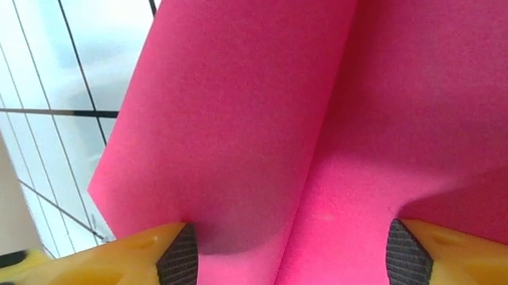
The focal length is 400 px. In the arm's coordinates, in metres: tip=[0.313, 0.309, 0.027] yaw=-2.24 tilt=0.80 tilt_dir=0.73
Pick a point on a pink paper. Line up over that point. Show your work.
Pink paper: pixel (460, 119)
Spot straight below the gripper: (330, 215)
Error right in the image ≈ 0.029 m
Error up in the image ≈ 0.034 m
Image right, in the arm's axes = (cos(yaw), sin(yaw)) = (cos(-2.24), sin(-2.24)) = (-0.620, -0.784)
Image up, in the arm's axes = (-sin(yaw), cos(yaw)) = (0.784, -0.620)
Move = error right · image right + error up · image up = 0.029 · (-0.620, -0.784) + 0.034 · (0.784, -0.620) = (0.009, -0.044) m
Goal = tip + move = (0.313, 0.309) + (0.009, -0.044) = (0.322, 0.265) m
Length of the move = √(0.009² + (-0.044)²) = 0.045 m
Lined up before the move (within 0.02 m)? 0.045 ≥ 0.02, so no
